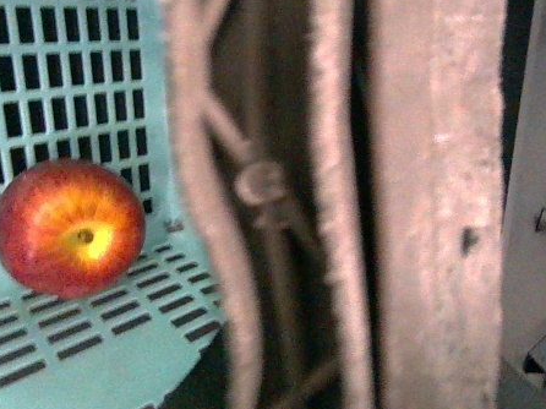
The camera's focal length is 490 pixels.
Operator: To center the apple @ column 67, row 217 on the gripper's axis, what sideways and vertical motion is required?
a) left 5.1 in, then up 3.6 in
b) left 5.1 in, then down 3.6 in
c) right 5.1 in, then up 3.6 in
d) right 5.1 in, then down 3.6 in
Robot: b
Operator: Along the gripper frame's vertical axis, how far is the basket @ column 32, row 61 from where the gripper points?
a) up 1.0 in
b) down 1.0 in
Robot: b
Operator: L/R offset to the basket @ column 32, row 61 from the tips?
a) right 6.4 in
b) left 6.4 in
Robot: b
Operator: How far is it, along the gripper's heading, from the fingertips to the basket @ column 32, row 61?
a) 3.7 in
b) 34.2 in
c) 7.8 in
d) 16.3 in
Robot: c
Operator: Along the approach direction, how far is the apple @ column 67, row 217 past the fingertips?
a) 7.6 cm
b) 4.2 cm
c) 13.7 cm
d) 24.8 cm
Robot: c
